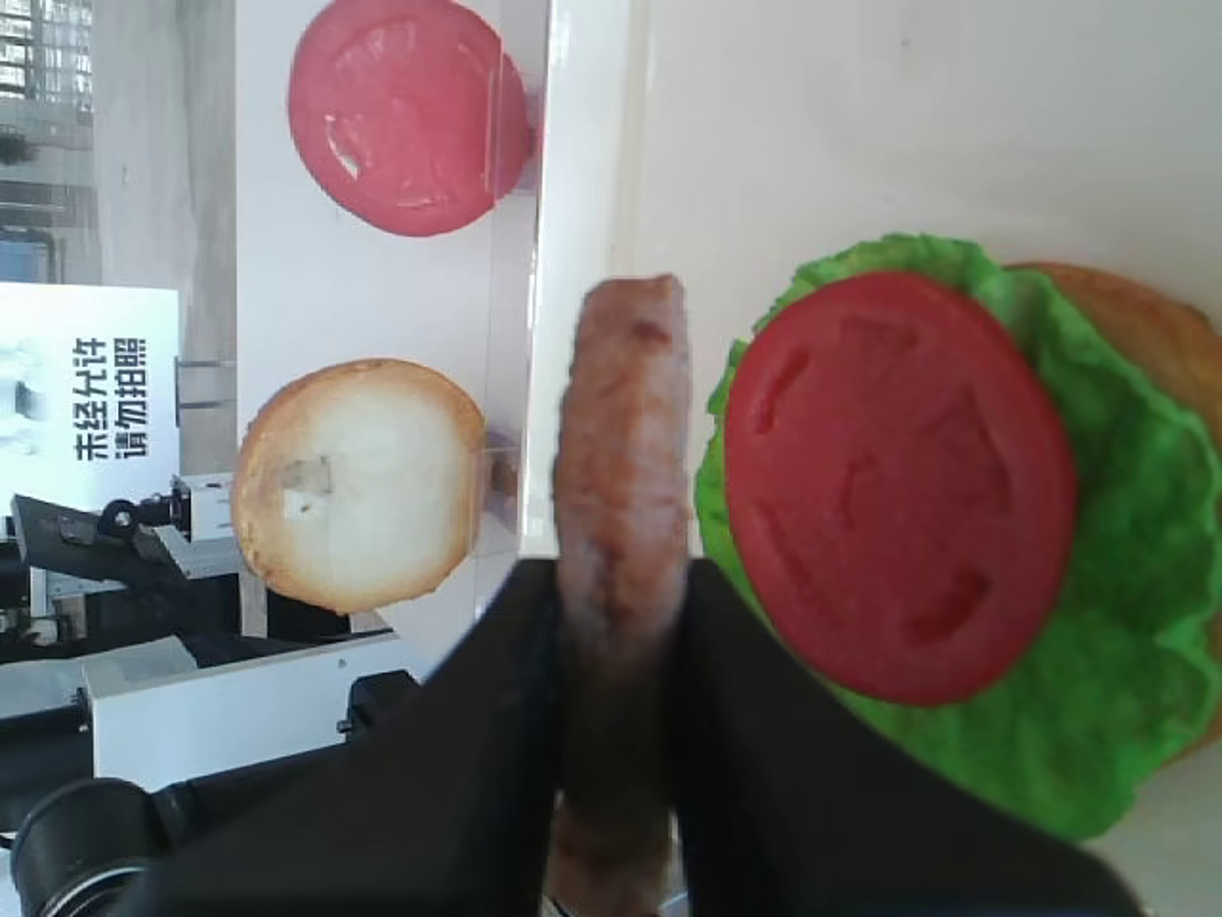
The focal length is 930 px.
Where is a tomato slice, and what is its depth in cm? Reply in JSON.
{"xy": [902, 486], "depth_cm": 17.8}
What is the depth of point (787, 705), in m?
0.082
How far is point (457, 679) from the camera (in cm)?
8.8
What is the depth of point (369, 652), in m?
1.010
